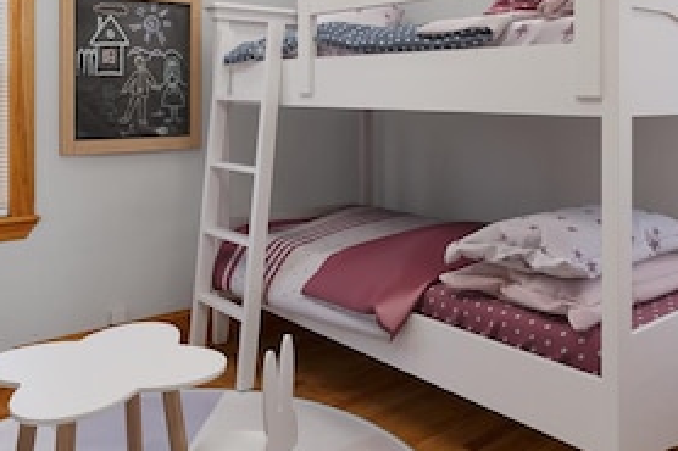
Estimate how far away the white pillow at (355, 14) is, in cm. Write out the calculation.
Edges: (318, 21), (403, 14)
True size: about 38.3 cm
Size in the image = sqrt((403 - 318)^2 + (21 - 14)^2) = 85 px
Focal length: about 710 px
Distance = focal length * true size / size in the image = 710 * 38.3 / 85 = 319.9 cm
